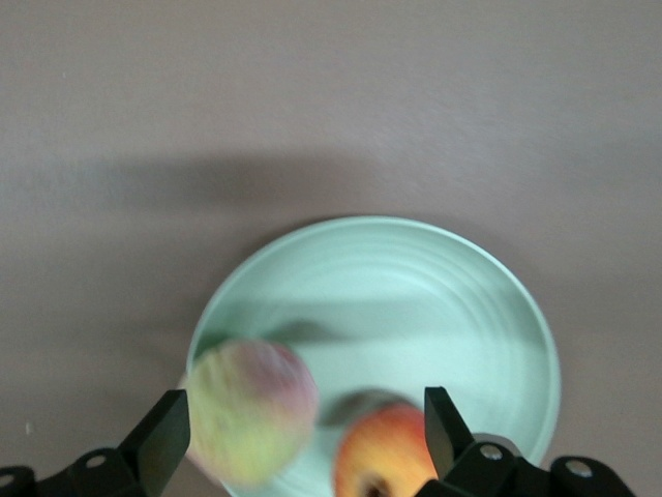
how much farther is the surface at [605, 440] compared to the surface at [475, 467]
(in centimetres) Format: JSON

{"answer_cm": 17.2}

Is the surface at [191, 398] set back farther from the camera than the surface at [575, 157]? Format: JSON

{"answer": false}

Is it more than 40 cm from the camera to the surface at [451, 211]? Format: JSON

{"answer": false}

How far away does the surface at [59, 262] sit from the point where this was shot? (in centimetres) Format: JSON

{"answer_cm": 25.4}

